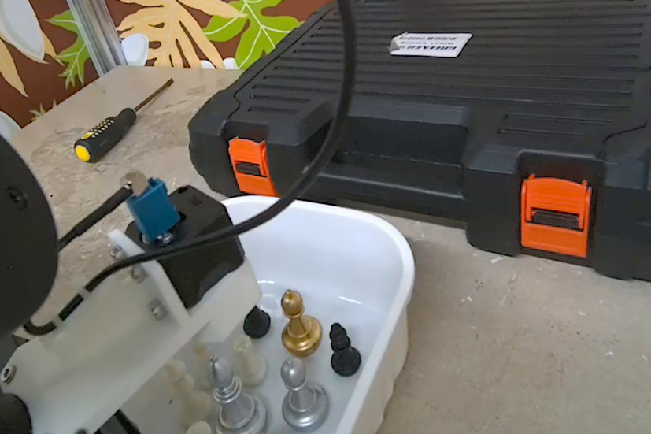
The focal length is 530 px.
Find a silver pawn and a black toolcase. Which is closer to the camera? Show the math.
Silver pawn: pixel (307, 406), depth ≈ 28.4 cm
Black toolcase: pixel (543, 134), depth ≈ 31.6 cm
Comparison: 28.4 < 31.6
Answer: silver pawn
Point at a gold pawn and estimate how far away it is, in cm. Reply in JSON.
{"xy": [301, 334], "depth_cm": 32.0}
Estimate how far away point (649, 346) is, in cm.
28.1
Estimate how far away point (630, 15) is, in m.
0.414
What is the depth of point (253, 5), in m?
0.703
